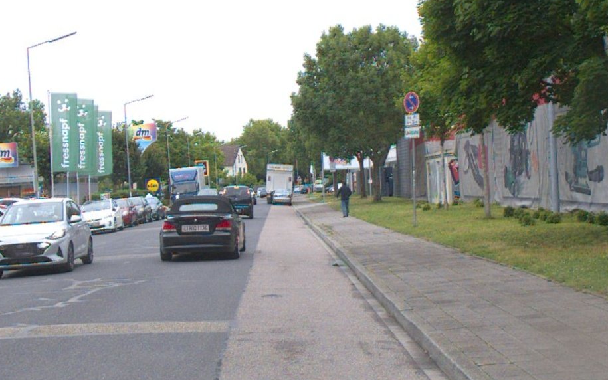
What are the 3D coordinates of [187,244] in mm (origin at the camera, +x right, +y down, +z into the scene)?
(-2445, 1104, 22484)

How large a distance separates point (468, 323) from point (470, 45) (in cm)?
1122

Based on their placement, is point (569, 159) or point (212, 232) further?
point (569, 159)

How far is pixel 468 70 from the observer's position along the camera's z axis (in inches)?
812

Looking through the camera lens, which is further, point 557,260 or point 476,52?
point 476,52

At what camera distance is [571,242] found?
63.6 feet

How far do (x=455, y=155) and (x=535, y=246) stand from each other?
32.8m

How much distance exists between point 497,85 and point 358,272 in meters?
4.45

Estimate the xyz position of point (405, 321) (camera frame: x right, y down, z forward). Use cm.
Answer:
(115, 143, 1232)

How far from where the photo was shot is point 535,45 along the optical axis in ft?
75.4

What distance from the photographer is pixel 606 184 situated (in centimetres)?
2889

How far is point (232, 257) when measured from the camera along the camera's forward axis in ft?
75.3

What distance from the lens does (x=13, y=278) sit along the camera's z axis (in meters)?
21.0

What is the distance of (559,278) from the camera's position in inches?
552

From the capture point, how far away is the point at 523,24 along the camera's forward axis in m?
18.6

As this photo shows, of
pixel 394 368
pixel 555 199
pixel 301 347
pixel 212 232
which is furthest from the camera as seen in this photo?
pixel 555 199

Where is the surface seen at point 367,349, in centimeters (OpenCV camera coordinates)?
(61, 146, 1036)

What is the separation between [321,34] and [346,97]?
5.83 m

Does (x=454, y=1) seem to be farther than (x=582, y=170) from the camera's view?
No

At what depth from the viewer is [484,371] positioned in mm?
8185

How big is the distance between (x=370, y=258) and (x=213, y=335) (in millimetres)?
10293

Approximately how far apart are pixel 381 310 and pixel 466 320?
2696 mm

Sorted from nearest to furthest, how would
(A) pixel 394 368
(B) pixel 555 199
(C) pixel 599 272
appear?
(A) pixel 394 368
(C) pixel 599 272
(B) pixel 555 199
